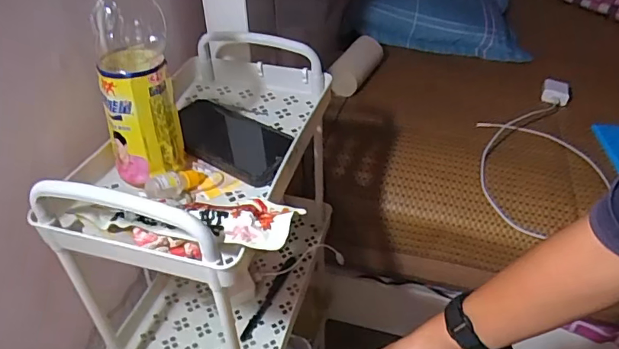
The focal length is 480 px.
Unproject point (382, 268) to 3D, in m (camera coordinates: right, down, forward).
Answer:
(0.125, 0.159, 0.825)

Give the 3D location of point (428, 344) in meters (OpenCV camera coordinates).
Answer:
(0.117, 0.165, 0.475)

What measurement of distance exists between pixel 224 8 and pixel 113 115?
0.872ft

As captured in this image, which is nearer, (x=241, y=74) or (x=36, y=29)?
(x=36, y=29)

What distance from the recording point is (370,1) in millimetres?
1061

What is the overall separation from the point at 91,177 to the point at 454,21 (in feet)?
2.770

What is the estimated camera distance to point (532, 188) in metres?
0.743

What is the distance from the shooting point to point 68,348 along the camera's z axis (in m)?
0.553

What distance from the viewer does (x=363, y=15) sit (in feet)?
3.449

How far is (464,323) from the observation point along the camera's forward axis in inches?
17.42

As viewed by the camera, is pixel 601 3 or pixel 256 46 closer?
pixel 256 46

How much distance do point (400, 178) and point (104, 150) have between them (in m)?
0.451

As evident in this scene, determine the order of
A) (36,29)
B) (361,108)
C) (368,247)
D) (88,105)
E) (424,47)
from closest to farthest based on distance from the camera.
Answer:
(36,29) < (88,105) < (368,247) < (361,108) < (424,47)

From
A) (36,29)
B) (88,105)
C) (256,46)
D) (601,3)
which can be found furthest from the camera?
(601,3)

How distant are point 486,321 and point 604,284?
0.340 feet

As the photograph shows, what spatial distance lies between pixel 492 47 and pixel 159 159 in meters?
0.837

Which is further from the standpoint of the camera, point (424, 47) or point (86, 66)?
point (424, 47)

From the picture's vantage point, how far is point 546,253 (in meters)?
0.381

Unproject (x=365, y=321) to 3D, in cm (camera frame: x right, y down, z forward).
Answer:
(10.8, 28.0, 93.6)

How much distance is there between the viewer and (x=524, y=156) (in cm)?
79.8

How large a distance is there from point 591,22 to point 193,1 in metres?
1.003

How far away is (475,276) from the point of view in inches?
30.30

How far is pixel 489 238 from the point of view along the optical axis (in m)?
0.723
